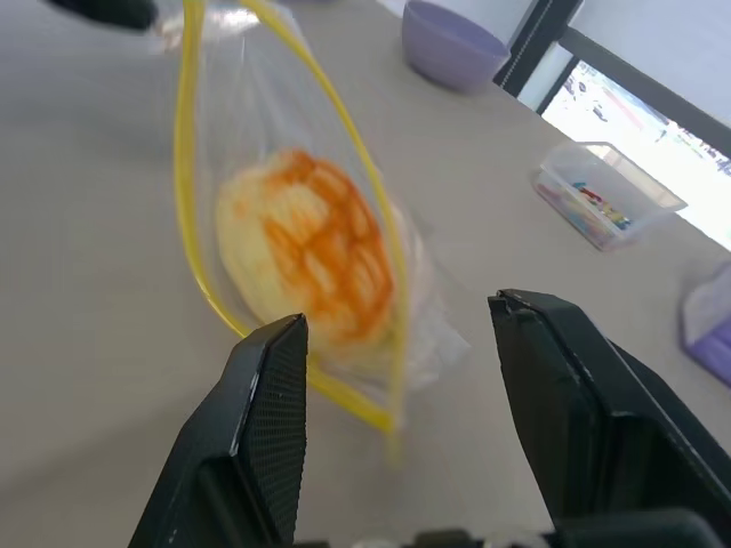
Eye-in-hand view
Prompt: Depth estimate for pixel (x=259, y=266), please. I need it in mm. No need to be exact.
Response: Depth: 177 millimetres.

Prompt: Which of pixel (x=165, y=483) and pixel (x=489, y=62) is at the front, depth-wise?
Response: That would be pixel (x=165, y=483).

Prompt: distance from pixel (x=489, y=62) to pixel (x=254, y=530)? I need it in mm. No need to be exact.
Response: I get 461 millimetres.

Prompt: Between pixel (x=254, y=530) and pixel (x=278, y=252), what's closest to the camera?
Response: That's pixel (x=254, y=530).

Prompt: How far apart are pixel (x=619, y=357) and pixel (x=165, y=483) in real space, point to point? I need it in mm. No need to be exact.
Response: Close to 67 millimetres.

